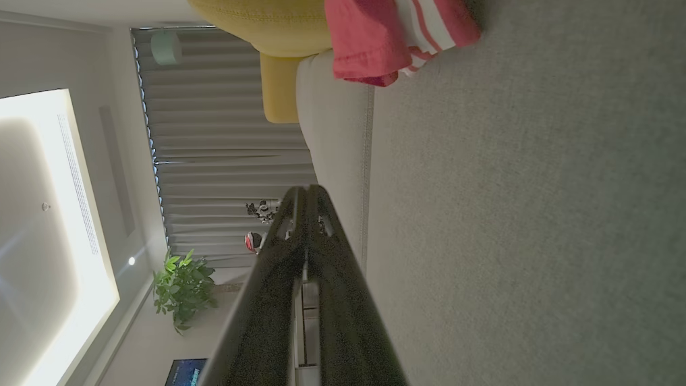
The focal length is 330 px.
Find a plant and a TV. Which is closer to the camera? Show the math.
Plant: pixel (184, 283), depth ~ 358.9 cm
TV: pixel (187, 368), depth ~ 297.1 cm
Comparison: 297.1 < 358.9
Answer: TV
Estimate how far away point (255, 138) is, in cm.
403.7
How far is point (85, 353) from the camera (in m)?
3.030
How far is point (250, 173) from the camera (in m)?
4.148
